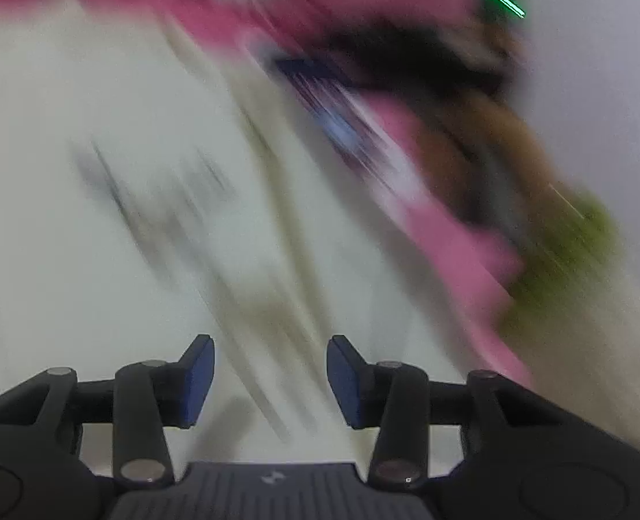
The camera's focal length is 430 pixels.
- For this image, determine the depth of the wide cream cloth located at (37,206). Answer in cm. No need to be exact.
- 14 cm.
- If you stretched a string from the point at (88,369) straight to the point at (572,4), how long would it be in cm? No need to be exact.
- 170 cm.
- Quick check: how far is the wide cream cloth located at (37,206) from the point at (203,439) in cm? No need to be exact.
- 11 cm.
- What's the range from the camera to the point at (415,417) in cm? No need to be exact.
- 8 cm.
